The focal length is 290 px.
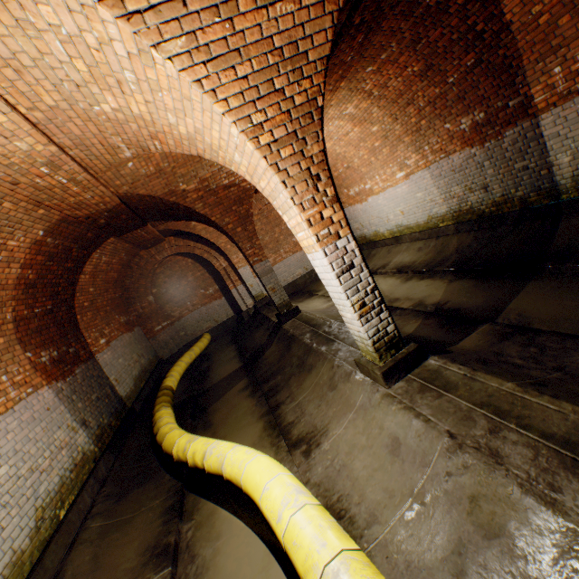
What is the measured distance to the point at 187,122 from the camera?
2951mm

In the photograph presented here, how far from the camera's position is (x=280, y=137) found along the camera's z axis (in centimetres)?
284

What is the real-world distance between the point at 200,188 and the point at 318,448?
19.0 feet

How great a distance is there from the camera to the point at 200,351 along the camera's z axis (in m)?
11.1

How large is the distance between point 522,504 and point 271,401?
395 cm

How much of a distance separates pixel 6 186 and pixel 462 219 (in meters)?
8.82

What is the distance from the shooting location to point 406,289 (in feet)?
23.7

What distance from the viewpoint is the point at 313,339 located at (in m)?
5.97

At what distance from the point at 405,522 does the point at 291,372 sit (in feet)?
11.8

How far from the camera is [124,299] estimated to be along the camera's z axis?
11.2 metres

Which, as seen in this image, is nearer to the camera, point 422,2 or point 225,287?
point 422,2

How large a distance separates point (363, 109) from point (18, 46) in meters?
6.94

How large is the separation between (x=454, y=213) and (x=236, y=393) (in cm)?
712

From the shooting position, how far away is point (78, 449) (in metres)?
5.01

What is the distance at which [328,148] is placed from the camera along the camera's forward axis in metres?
9.41

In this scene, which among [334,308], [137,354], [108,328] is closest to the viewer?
[334,308]

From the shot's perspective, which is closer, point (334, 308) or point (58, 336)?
point (58, 336)

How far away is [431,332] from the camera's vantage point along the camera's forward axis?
15.0 feet

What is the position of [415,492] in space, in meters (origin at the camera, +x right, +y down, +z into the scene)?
(1.05, 1.69, 2.41)

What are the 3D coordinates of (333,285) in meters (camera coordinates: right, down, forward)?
(0.52, -0.05, 3.40)

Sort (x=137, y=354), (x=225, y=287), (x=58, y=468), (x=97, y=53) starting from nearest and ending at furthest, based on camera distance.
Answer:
(x=97, y=53)
(x=58, y=468)
(x=137, y=354)
(x=225, y=287)

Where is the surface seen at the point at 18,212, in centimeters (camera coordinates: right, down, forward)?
(-395, -113, 422)

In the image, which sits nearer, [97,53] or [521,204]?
[97,53]
